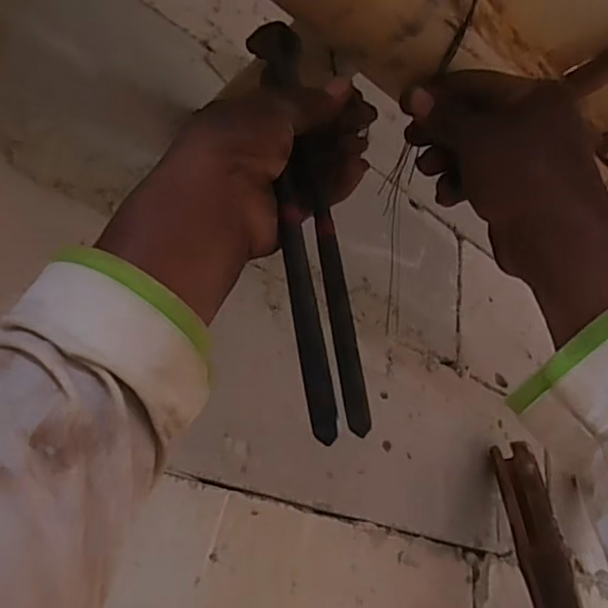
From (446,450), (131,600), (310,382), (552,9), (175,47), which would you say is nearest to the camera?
(310,382)

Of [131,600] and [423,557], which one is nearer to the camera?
[131,600]

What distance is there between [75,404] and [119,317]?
0.031 meters

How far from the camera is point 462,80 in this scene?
1.031 ft

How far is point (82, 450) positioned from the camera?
0.592 feet

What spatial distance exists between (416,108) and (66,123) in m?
0.292

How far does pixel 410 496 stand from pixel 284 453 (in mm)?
180

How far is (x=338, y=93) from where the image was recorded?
317 mm

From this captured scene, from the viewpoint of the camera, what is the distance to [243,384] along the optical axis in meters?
0.504

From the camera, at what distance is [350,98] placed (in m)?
0.317

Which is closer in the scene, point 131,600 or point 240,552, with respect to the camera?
point 131,600

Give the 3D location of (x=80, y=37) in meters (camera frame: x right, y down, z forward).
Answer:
(-0.192, -0.228, 0.507)

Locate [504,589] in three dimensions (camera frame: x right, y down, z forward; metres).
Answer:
(0.223, 0.319, 0.659)

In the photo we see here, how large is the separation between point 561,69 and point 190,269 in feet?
3.911

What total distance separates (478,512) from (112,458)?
1.919 ft

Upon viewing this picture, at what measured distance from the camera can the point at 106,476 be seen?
0.615 ft

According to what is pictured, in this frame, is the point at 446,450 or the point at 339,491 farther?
the point at 446,450

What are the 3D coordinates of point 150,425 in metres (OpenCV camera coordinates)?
(-0.054, 0.042, 0.206)

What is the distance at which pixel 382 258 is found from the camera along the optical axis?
699mm

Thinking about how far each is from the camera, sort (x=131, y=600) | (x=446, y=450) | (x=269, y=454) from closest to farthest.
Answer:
(x=131, y=600) < (x=269, y=454) < (x=446, y=450)

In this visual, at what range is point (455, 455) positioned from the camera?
0.676 meters

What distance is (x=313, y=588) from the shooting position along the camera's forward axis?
504 mm

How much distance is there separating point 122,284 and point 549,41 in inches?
47.93
